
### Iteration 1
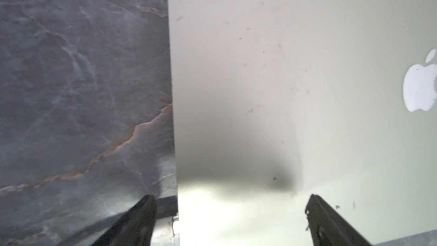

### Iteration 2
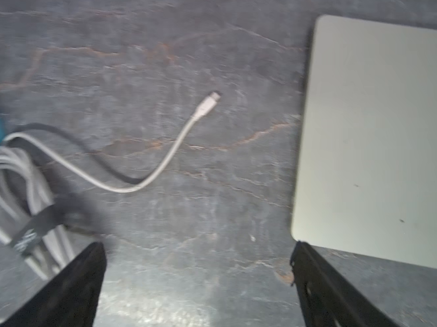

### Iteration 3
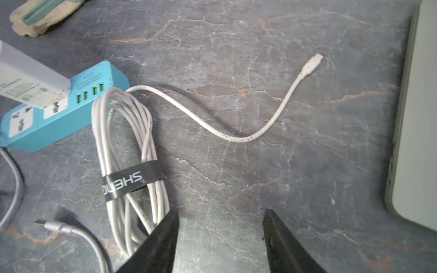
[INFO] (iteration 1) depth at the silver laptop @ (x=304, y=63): 98 millimetres
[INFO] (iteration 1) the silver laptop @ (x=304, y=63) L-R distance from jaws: Right by 41 millimetres
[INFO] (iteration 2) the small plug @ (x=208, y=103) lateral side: Right
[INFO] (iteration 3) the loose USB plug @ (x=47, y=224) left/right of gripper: Left
